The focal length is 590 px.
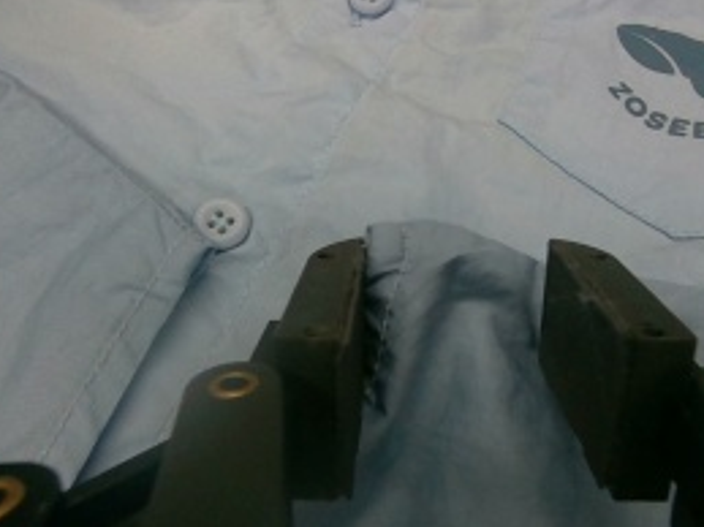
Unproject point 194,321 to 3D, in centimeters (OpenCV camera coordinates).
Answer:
(-2.9, 1.1, 11.5)

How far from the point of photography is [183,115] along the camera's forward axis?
0.460 ft

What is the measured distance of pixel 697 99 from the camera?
13.1 cm

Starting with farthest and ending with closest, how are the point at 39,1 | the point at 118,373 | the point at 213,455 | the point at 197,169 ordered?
the point at 39,1
the point at 197,169
the point at 118,373
the point at 213,455

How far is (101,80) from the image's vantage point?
0.15 metres

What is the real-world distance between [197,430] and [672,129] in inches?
4.73

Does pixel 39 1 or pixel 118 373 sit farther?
pixel 39 1

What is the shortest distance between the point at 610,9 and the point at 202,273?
0.400ft

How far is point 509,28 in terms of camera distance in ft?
0.48

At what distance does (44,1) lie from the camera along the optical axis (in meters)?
0.17

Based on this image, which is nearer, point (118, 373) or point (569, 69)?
point (118, 373)

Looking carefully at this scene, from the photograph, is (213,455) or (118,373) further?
(118,373)

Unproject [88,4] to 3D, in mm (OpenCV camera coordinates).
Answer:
(-70, -70, 162)

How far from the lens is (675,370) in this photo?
65 mm

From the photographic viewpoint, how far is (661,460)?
67 millimetres

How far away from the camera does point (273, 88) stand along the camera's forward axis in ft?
0.47

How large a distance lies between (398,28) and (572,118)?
0.05 metres

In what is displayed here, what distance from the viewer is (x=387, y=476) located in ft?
0.27

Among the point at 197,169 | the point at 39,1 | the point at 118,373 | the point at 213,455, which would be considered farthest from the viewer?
the point at 39,1

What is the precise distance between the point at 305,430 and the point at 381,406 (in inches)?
0.71

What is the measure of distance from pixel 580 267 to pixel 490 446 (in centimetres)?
2.8

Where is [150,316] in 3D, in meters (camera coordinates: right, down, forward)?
(-0.037, 0.010, 0.115)

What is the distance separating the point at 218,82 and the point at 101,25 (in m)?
0.04
